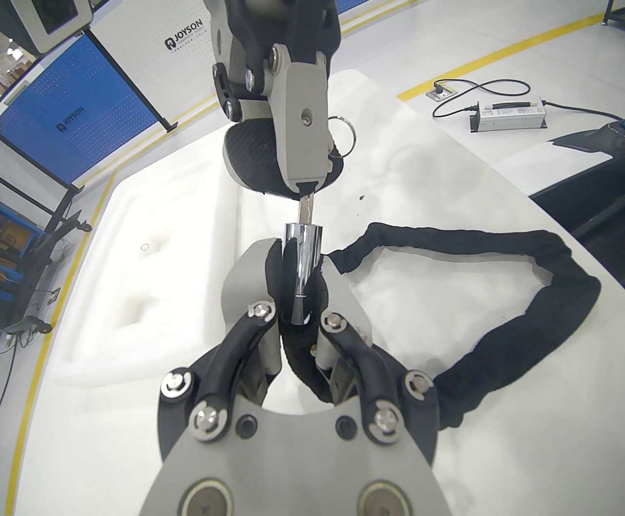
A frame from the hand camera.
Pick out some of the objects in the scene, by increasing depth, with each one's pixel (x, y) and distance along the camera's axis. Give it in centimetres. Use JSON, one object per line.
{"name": "white foam tray", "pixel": [145, 296], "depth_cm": 24.8}
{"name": "silver power adapter", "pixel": [531, 113], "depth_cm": 88.4}
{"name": "white partition panel", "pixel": [164, 47], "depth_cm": 211.0}
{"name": "blue pegboard panel", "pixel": [79, 111], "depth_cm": 228.6}

